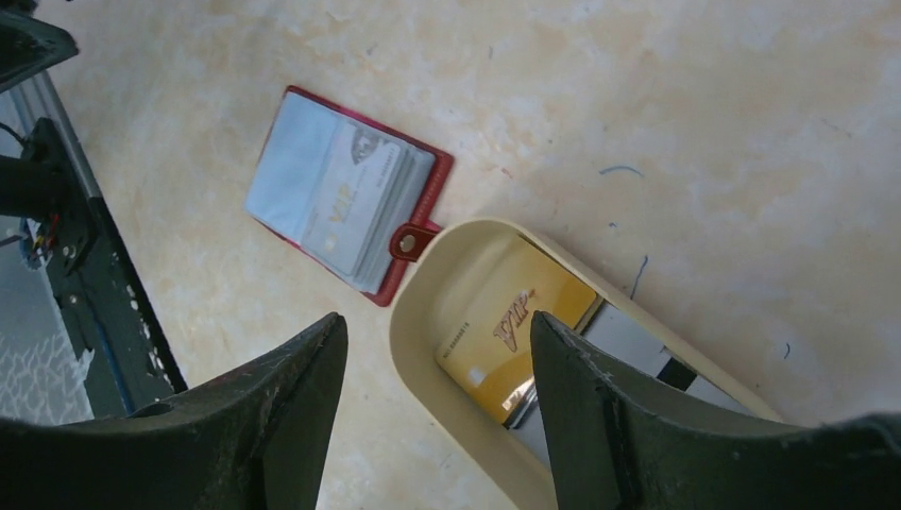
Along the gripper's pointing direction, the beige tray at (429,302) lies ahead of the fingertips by 68 mm.
